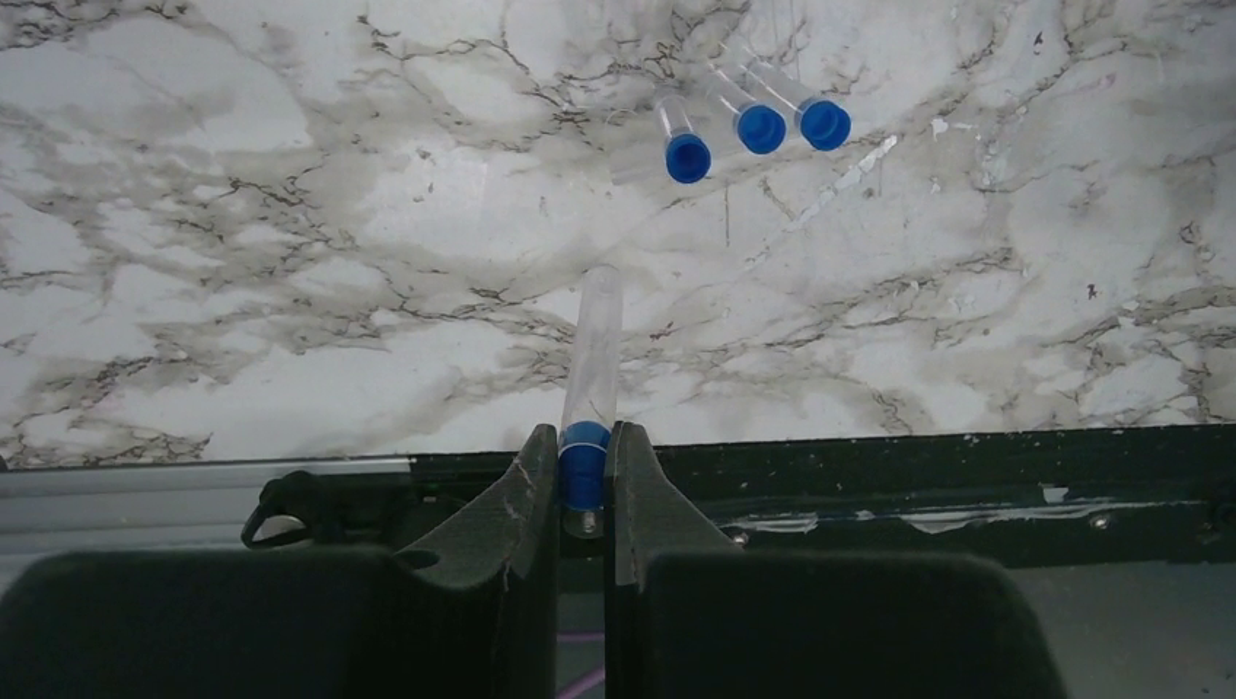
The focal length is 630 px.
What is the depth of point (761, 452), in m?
0.371
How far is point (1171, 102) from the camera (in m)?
0.269
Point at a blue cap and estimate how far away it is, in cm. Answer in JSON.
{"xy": [688, 159], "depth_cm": 18.7}
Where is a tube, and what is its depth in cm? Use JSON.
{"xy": [589, 408], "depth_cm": 14.4}
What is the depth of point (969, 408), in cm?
36.0
